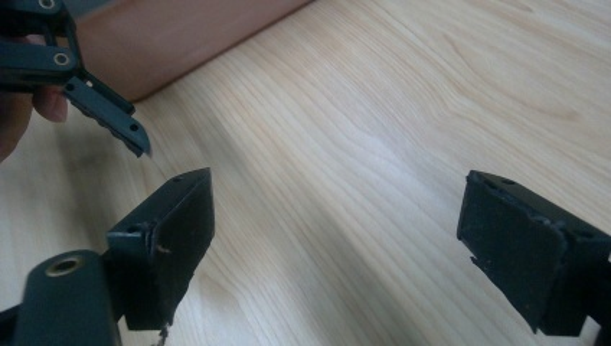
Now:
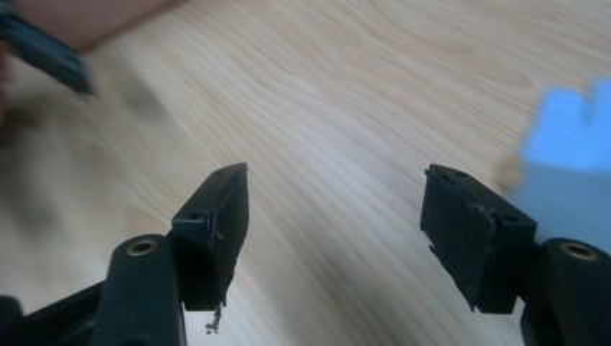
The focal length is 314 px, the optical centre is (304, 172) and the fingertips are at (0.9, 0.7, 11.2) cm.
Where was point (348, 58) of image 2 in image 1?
[429, 117]
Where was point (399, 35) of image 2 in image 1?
[489, 92]
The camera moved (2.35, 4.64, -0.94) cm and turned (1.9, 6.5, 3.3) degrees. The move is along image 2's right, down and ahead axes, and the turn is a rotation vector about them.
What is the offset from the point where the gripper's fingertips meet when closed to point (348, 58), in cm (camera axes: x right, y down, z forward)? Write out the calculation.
Match in image 1: (429, 117)
Lens distortion: small
Corrected for the turn = (429, 117) rotated by (-1.9, -6.5, -3.3) degrees = (386, 124)
Parallax in y = 124 - 58 = 66 px
Pixels from centre = 124 - 172 = -48 px
Depth = (focal length * move down - pixels from centre * move ahead) / parallax = (314 * 4.64 - (-48) * (-0.94)) / 66 = (1456.96 - 45.12) / 66 = 1411.84 / 66 = 21.4 cm
Right of the camera = (x - centre x) * depth / focal length = (348 - 304) * 21.4 / 314 = 3.0 cm
Down from the camera = (y - centre y) * depth / focal length = (58 - 172) * 21.4 / 314 = -7.8 cm
From the fingertips = (right, down, depth) - fingertips = (3.0, -7.8, 21.4) - (0.9, 0.7, 11.2) = (2.1, -8.5, 10.2) cm
If I closed now, would that point be between the fingertips? no
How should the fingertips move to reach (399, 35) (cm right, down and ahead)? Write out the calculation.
Match in image 1: (489, 92)
Lens distortion: small
Corrected for the turn = (489, 92) rotated by (-1.9, -6.5, -3.3) degrees = (438, 98)
Parallax in y = 98 - 35 = 63 px
Pixels from centre = 98 - 172 = -74 px
Depth = (focal length * move down - pixels from centre * move ahead) / parallax = (314 * 4.64 - (-74) * (-0.94)) / 63 = (1456.96 - 69.56) / 63 = 1387.4 / 63 = 22.0 cm
Right of the camera = (x - centre x) * depth / focal length = (399 - 304) * 22.0 / 314 = 6.7 cm
Down from the camera = (y - centre y) * depth / focal length = (35 - 172) * 22.0 / 314 = -9.6 cm
From the fingertips = (right, down, depth) - fingertips = (6.7, -9.6, 22.0) - (0.9, 0.7, 11.2) = (5.8, -10.3, 10.8) cm
If I closed now, would that point be between the fingertips? no
